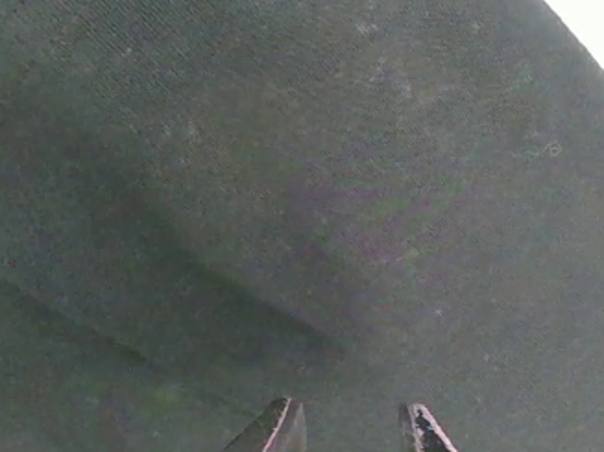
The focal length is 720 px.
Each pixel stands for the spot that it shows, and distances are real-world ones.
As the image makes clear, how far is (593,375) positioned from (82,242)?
13.5 cm

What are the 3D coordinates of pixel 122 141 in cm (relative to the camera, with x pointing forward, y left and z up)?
(13.5, 3.2, 1.5)

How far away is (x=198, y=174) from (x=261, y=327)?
0.130 ft

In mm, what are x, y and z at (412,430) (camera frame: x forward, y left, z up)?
(119, -19, -35)

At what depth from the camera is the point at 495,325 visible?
174 millimetres

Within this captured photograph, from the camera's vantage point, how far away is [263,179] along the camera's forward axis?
143 mm

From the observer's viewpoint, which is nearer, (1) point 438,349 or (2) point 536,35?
(2) point 536,35

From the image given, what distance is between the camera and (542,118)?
0.495 feet

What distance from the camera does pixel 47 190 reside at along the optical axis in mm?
138

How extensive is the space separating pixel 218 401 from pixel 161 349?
0.020 meters

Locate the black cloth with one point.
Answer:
(248, 124)

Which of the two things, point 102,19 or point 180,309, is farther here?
point 180,309

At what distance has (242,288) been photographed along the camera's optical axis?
0.510ft

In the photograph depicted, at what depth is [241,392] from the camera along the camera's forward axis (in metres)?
0.168

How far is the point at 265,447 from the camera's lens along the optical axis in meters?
0.111

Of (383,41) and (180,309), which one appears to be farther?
(180,309)

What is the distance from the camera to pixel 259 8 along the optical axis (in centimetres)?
12.7
